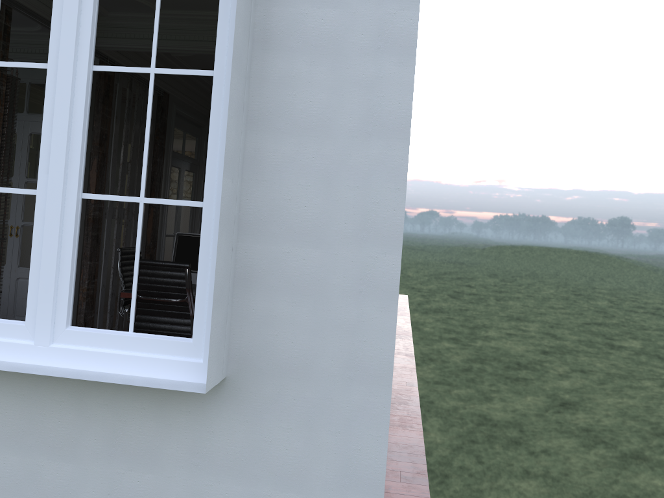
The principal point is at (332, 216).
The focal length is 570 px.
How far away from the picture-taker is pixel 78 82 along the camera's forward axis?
7.98ft

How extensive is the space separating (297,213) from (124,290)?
10.9ft

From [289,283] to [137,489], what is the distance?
1110 millimetres

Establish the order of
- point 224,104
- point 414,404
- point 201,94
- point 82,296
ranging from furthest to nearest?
point 201,94, point 82,296, point 414,404, point 224,104

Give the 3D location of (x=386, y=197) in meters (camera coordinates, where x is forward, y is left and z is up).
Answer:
(2.38, -0.23, 0.08)

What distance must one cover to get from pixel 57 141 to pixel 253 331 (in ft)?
3.77

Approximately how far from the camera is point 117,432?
2.49 meters

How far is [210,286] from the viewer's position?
2.32 metres

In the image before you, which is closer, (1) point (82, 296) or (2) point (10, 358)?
(2) point (10, 358)

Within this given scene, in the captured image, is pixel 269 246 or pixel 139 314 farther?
pixel 139 314

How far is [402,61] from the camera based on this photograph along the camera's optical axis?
2.39 m

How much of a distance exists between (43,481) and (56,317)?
76cm

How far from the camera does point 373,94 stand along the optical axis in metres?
2.40

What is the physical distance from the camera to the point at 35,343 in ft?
7.88

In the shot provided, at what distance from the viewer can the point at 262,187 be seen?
8.02 feet

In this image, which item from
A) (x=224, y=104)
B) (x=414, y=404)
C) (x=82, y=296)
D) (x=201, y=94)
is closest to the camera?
(x=224, y=104)

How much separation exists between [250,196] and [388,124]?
2.15 ft

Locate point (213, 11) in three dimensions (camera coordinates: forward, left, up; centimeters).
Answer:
(457, 95, 163)

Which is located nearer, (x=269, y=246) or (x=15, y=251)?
(x=269, y=246)

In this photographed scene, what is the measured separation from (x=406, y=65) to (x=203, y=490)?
6.51ft

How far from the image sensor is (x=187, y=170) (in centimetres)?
764

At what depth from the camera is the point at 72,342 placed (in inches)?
94.5

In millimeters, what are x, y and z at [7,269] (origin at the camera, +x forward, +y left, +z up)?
(5675, 3208, -519)
